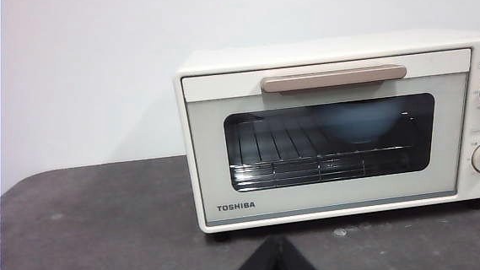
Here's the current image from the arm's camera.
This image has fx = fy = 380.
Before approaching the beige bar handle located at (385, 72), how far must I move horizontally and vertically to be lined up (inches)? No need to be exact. 4 to the right and 1 up
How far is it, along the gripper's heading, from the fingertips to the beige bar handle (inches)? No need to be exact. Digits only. 10
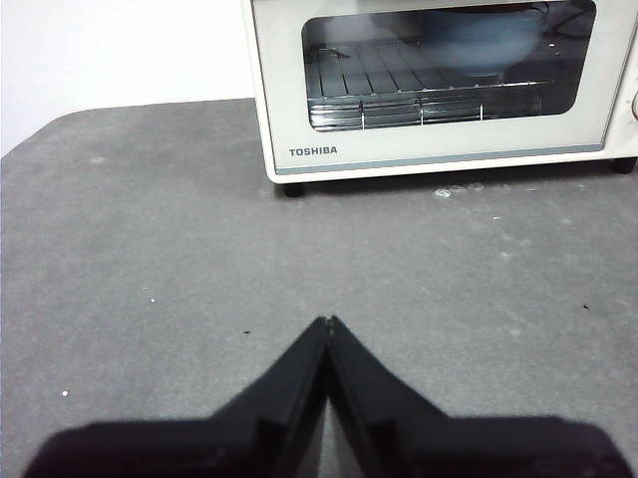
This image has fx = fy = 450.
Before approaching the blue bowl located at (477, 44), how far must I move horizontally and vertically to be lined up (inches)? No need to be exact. 5 to the right and 4 up
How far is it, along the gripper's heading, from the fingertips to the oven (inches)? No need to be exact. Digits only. 11
